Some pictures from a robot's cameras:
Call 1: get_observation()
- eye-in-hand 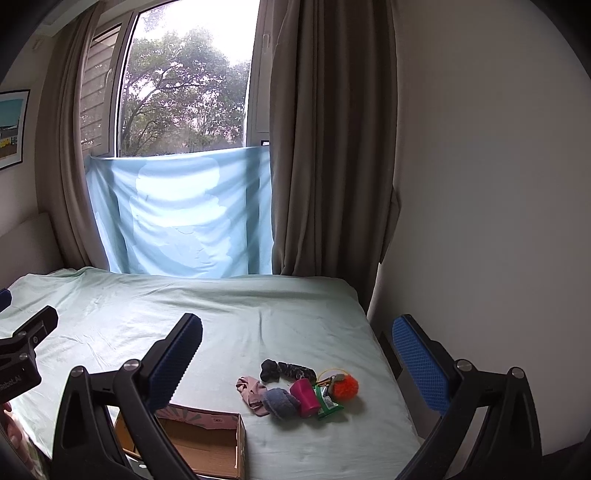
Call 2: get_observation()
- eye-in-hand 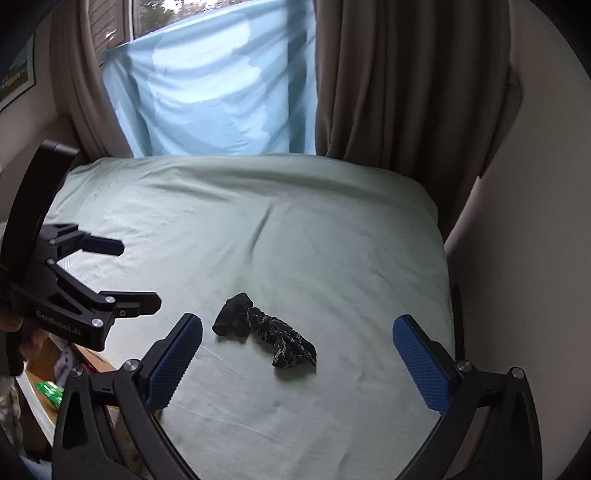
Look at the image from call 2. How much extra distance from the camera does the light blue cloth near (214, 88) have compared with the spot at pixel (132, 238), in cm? around 24.1 centimetres
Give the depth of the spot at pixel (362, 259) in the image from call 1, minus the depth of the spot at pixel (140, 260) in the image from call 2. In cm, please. 63.7 centimetres
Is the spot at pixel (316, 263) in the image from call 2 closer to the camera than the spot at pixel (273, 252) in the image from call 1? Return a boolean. true
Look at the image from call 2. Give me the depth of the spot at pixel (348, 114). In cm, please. around 50.4 centimetres
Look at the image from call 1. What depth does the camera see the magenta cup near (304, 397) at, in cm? around 47.3 centimetres
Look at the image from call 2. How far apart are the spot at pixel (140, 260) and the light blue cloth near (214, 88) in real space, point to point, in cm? around 74.4 centimetres
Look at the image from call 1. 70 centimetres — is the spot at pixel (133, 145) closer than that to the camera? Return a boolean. false
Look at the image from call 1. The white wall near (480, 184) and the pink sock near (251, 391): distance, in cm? around 82.1 centimetres
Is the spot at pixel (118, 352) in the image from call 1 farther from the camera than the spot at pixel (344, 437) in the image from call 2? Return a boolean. true
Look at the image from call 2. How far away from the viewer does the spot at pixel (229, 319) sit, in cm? around 32.4 centimetres
